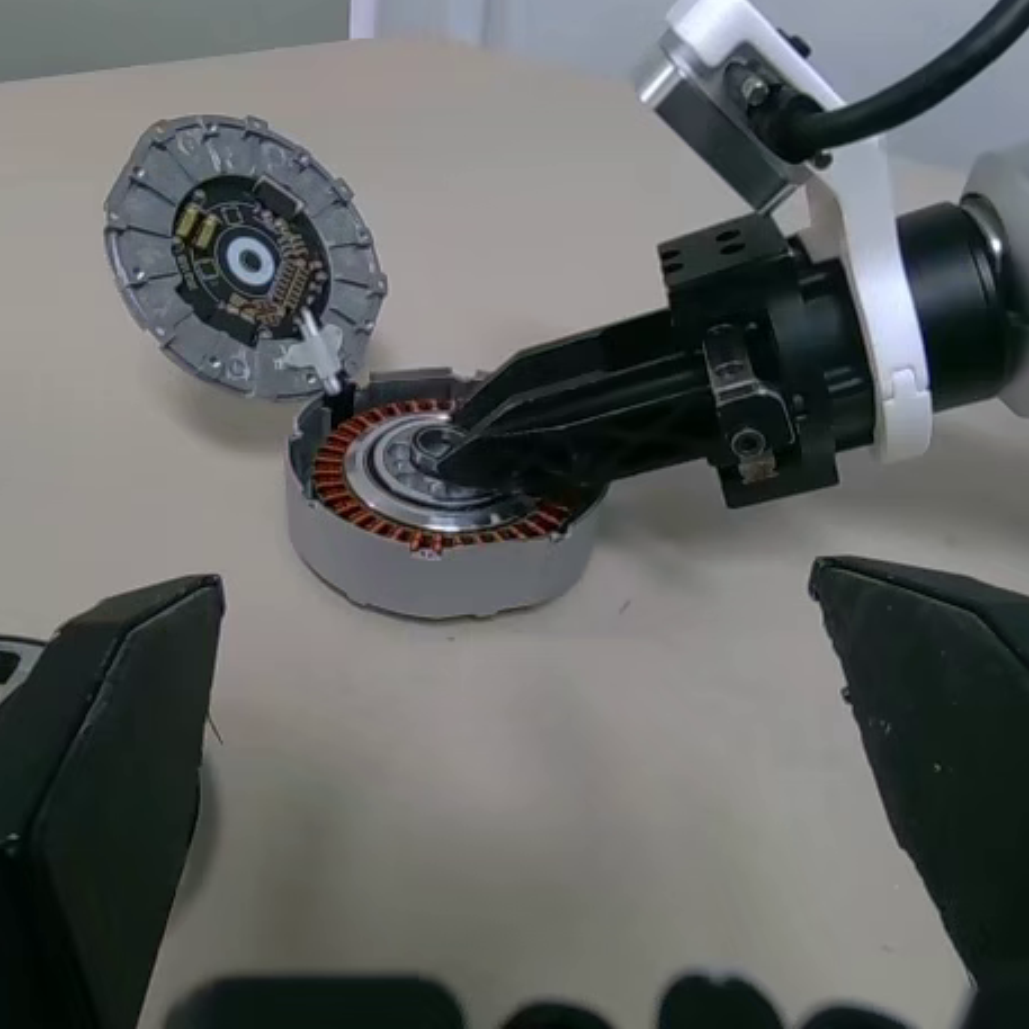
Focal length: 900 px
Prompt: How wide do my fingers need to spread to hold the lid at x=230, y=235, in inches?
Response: approx. 3 in

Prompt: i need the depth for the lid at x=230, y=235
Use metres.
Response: approx. 0.25 m

